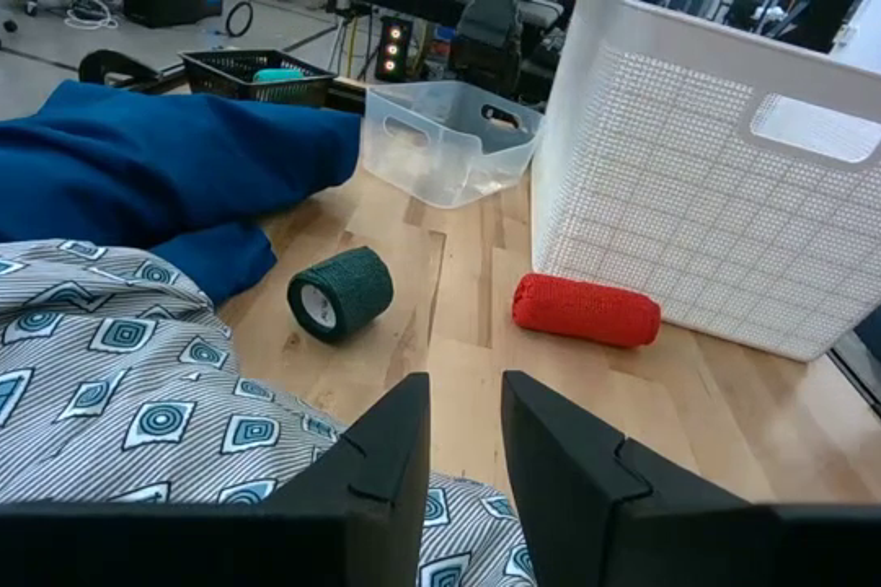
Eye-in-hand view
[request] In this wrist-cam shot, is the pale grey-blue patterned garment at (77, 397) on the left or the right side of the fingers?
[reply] left
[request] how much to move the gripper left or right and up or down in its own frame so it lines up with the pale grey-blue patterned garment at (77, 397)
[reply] 116 millimeters to the left, 29 millimeters down
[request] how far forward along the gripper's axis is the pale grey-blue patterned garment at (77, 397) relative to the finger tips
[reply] 45 millimeters
